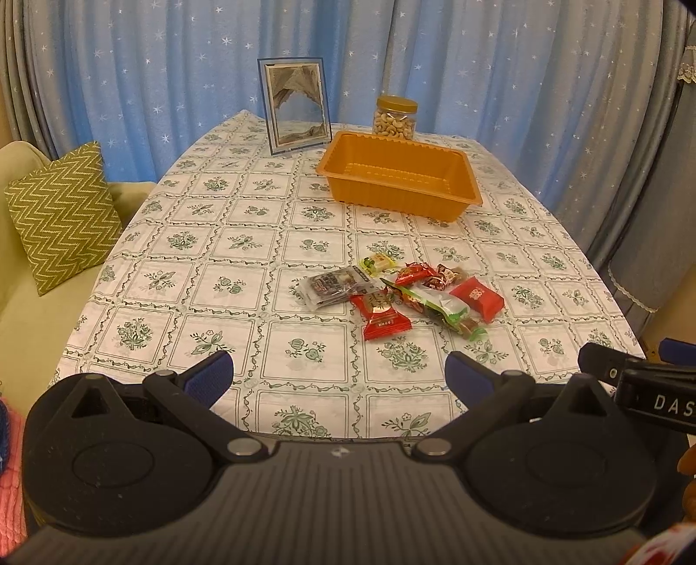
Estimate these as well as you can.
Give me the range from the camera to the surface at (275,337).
Roughly 338 mm
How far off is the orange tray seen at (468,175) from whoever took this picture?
Roughly 546 mm
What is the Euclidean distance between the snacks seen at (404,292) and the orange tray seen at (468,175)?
Roughly 314 mm
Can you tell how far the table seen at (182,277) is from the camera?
Roughly 392 mm
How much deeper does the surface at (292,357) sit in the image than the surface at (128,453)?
Roughly 272 mm
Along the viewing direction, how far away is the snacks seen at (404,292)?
Roughly 371 mm
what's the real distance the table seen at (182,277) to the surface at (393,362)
Roughly 283 mm
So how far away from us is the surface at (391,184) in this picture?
Roughly 487 mm
